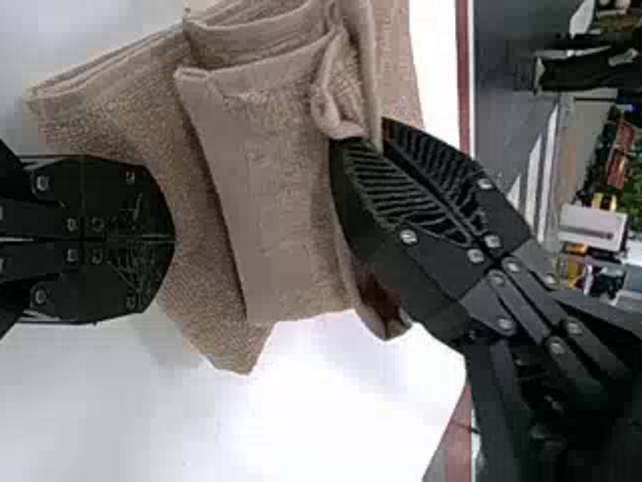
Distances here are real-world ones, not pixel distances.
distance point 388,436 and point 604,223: Approximately 7.27 meters.
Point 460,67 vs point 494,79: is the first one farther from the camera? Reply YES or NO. NO
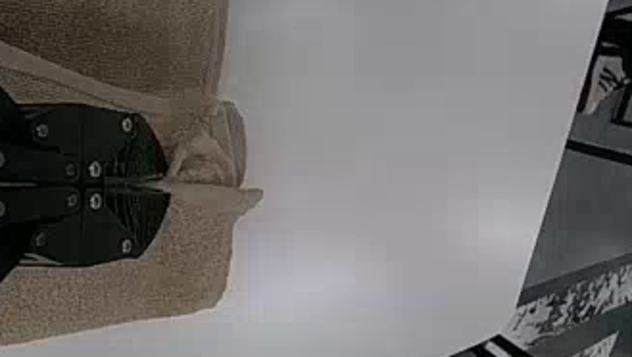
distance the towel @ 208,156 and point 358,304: Approximately 0.25 meters.
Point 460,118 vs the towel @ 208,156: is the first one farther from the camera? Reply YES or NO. YES
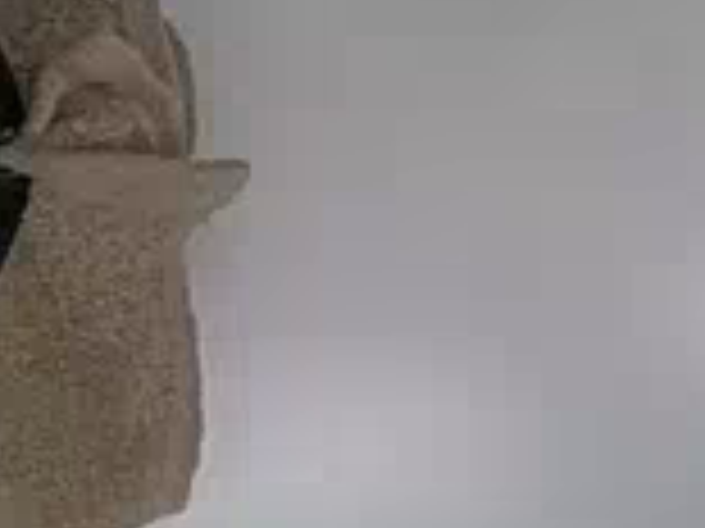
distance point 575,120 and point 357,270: Approximately 0.11 meters.
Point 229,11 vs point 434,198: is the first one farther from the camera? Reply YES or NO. NO
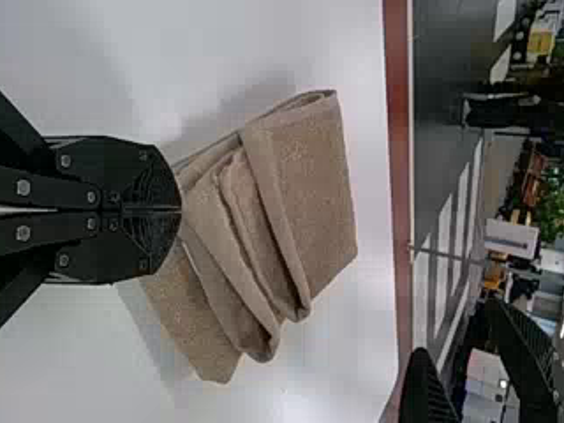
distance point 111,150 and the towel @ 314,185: Approximately 0.20 meters.
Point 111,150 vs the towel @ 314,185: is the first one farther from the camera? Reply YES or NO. NO
